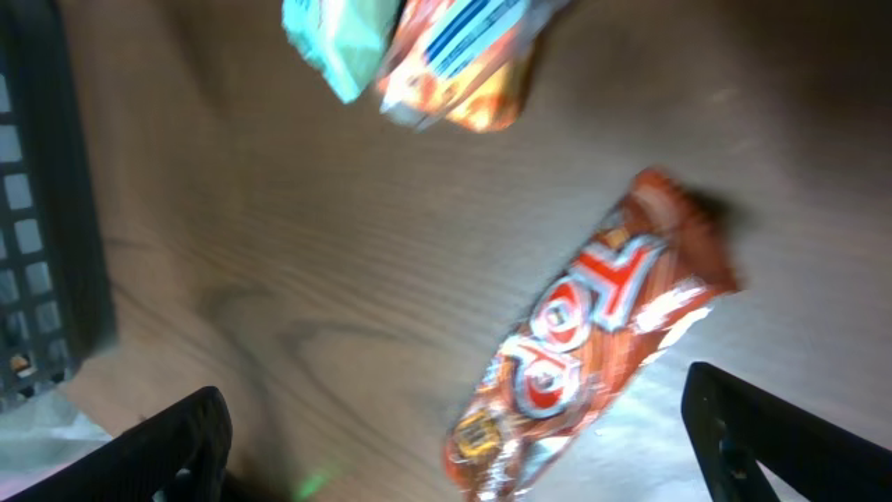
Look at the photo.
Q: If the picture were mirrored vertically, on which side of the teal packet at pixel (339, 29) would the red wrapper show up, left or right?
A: right
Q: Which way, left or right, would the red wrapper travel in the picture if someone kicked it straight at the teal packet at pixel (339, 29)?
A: left
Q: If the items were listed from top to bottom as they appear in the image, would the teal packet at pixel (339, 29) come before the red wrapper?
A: yes
